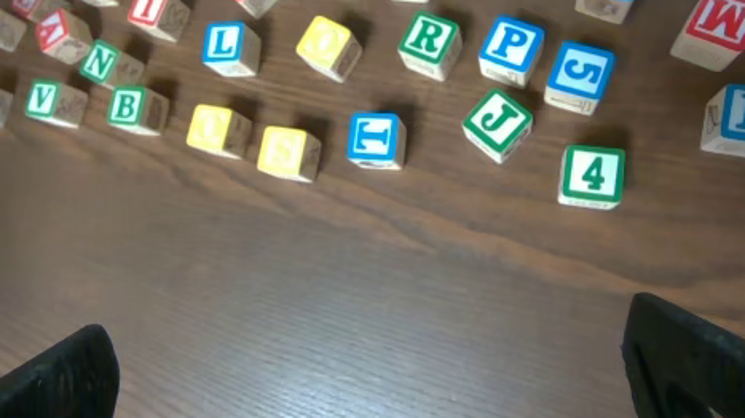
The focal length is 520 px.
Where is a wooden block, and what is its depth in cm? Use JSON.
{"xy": [713, 39], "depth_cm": 27.7}
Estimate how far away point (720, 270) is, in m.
0.281
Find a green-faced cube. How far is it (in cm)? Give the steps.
Pixel: (496, 122)
Opposite edges: (476, 105), (519, 143)
Size in pixels = √((519 - 476)² + (143 - 105)²) = 57 px
Real size ≈ 3.3 cm
Distance from the camera = focal length · real size / size in pixels = 520 · 3.3 / 57 = 30.1 cm
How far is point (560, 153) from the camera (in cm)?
31.8
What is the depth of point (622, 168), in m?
0.278
